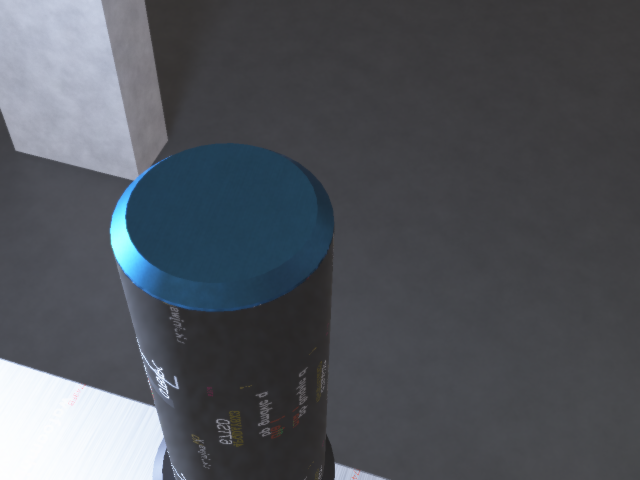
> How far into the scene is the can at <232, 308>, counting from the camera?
Close to 0.6 feet.
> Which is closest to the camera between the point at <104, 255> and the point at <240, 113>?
Closer: the point at <104, 255>
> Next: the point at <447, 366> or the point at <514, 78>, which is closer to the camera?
That's the point at <447, 366>.
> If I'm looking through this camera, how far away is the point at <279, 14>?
Depth: 7.4 feet.
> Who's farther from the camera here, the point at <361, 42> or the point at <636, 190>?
The point at <361, 42> is the more distant one.
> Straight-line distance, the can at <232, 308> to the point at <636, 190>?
Best guess: 5.9 feet.
